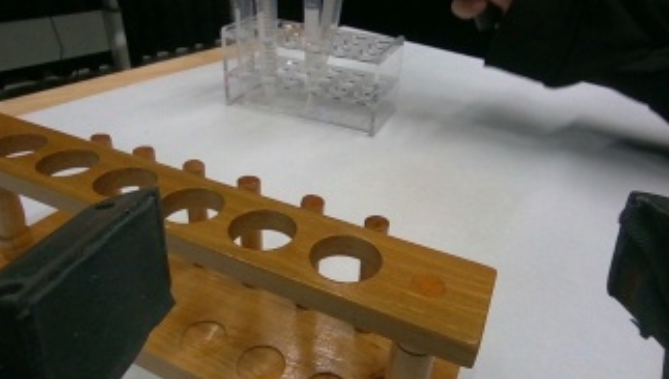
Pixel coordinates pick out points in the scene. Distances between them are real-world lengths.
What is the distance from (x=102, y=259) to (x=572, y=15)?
15.27 inches

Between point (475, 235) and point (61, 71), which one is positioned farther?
point (61, 71)

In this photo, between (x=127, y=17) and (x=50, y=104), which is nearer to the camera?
(x=50, y=104)

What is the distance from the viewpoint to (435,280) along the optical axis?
135mm

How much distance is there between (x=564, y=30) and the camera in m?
0.353

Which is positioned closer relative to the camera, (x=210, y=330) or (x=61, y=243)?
(x=61, y=243)

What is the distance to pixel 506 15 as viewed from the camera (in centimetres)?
35.9

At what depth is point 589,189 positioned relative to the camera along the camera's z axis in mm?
350

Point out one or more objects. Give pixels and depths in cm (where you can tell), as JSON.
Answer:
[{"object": "clear plastic rack", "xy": [322, 73]}, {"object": "wooden rack", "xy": [218, 241], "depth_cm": 14.4}, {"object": "red-capped clear plastic tube", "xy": [332, 7]}]

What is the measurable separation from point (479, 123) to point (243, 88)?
236 mm

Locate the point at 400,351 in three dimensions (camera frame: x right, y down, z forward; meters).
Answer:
(0.021, 0.050, 0.139)

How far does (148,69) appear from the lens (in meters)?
0.587

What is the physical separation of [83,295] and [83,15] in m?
1.937

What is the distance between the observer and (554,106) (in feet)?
1.626

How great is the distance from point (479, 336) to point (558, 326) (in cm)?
14.3

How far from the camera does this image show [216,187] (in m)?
0.172

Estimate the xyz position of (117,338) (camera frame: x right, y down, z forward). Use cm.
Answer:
(-3.5, 2.4, 7.3)

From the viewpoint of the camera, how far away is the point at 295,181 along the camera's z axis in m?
0.339
